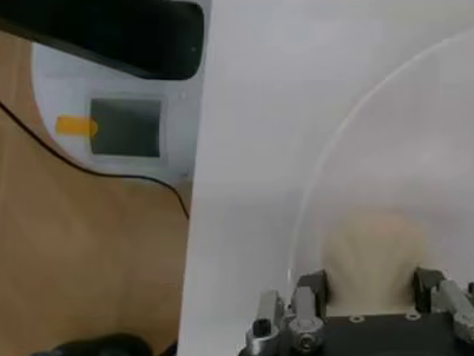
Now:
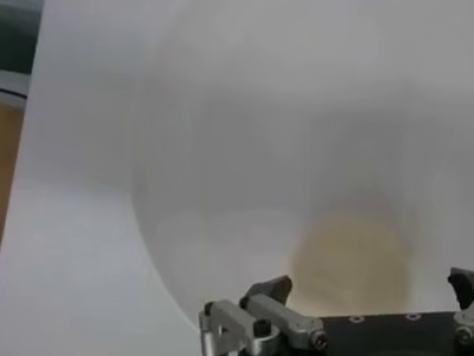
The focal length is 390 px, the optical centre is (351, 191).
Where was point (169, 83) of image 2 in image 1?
[316, 224]
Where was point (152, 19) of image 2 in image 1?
[293, 157]
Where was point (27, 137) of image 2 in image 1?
[189, 285]
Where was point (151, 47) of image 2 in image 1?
[294, 186]
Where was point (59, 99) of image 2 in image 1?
[214, 247]
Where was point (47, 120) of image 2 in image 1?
[205, 268]
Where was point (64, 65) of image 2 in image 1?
[216, 213]
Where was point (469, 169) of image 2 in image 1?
out of view
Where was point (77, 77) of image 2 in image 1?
[229, 223]
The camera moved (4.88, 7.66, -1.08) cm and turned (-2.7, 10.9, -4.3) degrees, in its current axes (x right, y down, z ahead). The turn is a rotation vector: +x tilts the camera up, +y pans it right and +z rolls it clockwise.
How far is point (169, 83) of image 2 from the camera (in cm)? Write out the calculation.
In image 1: (316, 224)
Lens distortion: small
With the camera's turn undone = (316, 224) rotated by (2.7, -10.9, 4.3) degrees = (237, 201)
Parallax in y = 201 − 83 = 118 px
Pixels from centre = 201 − 191 = 10 px
Depth = (focal length × move down − pixels from centre × move ahead) ÷ parallax = (390 × 7.66 − 10 × (-1.08)) ÷ 118 = (2987.4 − (-10.8)) ÷ 118 = 2998.2 ÷ 118 = 25.4 cm
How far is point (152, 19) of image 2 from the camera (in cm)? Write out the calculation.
In image 1: (293, 157)
Lens distortion: small
With the camera's turn undone = (293, 157) rotated by (2.7, -10.9, 4.3) degrees = (217, 129)
Parallax in y = 129 − 19 = 110 px
Pixels from centre = 129 − 191 = -62 px
Depth = (focal length × move down − pixels from centre × move ahead) ÷ parallax = (390 × 7.66 − (-62) × (-1.08)) ÷ 110 = (2987.4 − 66.96) ÷ 110 = 2920.44 ÷ 110 = 26.5 cm
